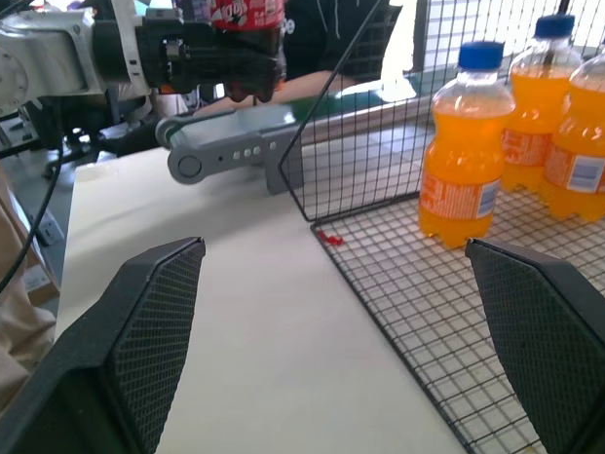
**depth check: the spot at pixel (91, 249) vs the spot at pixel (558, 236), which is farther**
the spot at pixel (91, 249)

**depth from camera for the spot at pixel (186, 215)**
42.0 cm

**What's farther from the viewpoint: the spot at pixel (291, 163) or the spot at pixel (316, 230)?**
the spot at pixel (291, 163)

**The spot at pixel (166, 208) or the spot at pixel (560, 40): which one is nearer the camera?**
the spot at pixel (560, 40)

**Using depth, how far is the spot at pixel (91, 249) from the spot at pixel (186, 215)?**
10.0 cm

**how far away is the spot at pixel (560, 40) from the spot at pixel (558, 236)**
17.0 cm

